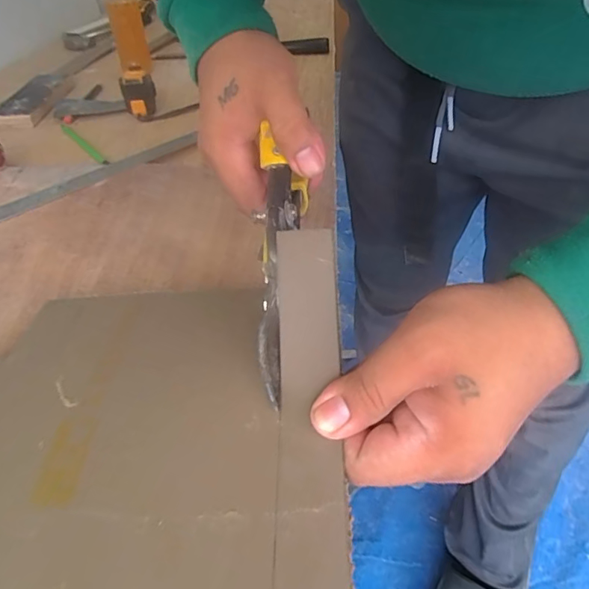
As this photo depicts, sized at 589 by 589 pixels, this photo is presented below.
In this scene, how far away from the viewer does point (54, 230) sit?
0.421 metres

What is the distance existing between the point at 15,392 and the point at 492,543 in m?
0.661

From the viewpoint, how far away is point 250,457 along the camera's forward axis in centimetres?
22.2

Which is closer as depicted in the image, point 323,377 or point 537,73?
point 323,377

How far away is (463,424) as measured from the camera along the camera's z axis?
0.195m

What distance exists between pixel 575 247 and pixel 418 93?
0.897 feet

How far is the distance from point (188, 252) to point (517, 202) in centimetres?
32.9

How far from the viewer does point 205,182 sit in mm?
472

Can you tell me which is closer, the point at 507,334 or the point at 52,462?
the point at 507,334

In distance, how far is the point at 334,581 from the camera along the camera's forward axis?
194 mm

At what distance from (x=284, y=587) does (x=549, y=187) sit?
373 millimetres

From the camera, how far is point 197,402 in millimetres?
243

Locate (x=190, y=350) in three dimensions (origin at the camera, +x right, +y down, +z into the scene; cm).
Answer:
(-5.6, 2.7, 26.5)

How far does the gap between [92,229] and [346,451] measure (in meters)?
0.308

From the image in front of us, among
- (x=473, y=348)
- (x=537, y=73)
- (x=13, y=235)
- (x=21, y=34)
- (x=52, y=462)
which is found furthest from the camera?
(x=21, y=34)

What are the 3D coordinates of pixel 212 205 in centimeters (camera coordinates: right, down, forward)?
(-7.5, -8.7, 43.8)

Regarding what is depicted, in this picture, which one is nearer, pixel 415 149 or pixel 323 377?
pixel 323 377

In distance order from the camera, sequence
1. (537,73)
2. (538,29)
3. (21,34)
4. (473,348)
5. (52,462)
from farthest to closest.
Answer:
(21,34), (537,73), (538,29), (52,462), (473,348)

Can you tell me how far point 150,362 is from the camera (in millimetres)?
261

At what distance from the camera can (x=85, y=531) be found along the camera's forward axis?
8.26 inches

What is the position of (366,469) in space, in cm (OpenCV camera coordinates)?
(3.1, 7.2, 21.1)

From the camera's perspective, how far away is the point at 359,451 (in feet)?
0.709

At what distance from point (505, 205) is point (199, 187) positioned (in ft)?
1.037
